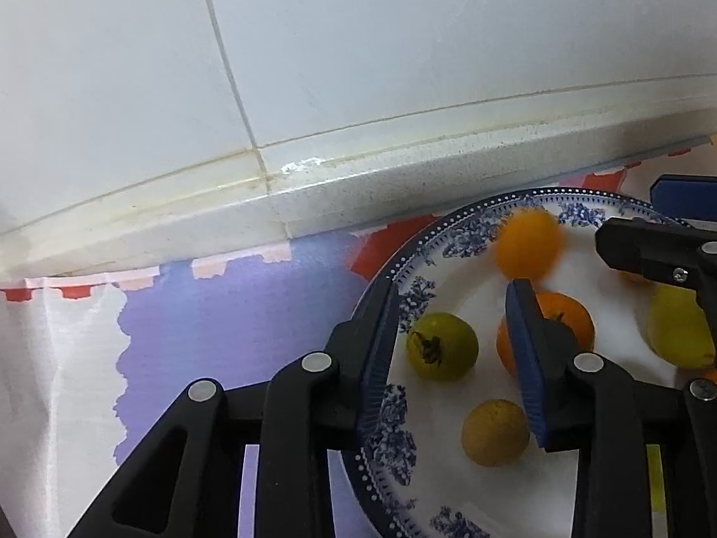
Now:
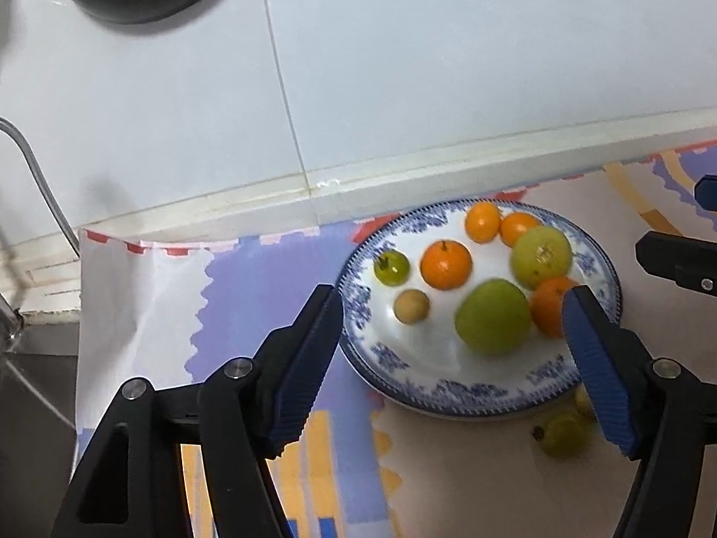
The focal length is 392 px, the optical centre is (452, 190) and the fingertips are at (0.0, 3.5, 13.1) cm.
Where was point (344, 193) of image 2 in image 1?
[332, 183]
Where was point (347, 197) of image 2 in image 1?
[339, 191]
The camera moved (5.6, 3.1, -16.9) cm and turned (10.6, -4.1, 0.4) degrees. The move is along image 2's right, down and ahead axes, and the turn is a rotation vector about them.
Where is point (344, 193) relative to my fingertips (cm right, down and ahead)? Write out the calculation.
Same point in image 1: (332, 183)
Lens distortion: small
With the camera's turn undone = (332, 183) rotated by (-10.6, 4.1, -0.4) degrees = (361, 256)
Shift in y = 256 - 193 = 63 px
Pixels from centre = 256 - 190 = 66 px
Depth = (focal length * move down - pixels from centre * move ahead) / shift = (392 * 3.1 - 66 * (-16.9)) / 63 = (1215.2 - (-1115.4)) / 63 = 2330.6 / 63 = 37.0 cm
Right of the camera: about -10.5 cm
Down from the camera: about 0.3 cm
Offset = (right, down, depth) - fingertips = (-10.5, 0.3, 37.0) - (0.0, 3.5, 13.1) = (-10.5, -3.2, 23.9) cm
If I closed now, would that point be between the fingertips? no
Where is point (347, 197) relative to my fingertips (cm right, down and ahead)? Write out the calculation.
Same point in image 1: (339, 191)
Lens distortion: small
With the camera's turn undone = (339, 191) rotated by (-10.6, 4.1, -0.4) degrees = (367, 264)
Shift in y = 264 - 197 = 67 px
Pixels from centre = 264 - 190 = 74 px
Depth = (focal length * move down - pixels from centre * move ahead) / shift = (392 * 3.1 - 74 * (-16.9)) / 67 = (1215.2 - (-1250.6)) / 67 = 2465.8 / 67 = 36.8 cm
Right of the camera: about -10.1 cm
Down from the camera: about 0.8 cm
Offset = (right, down, depth) - fingertips = (-10.1, 0.8, 36.8) - (0.0, 3.5, 13.1) = (-10.1, -2.7, 23.7) cm
If I closed now, would that point be between the fingertips? no
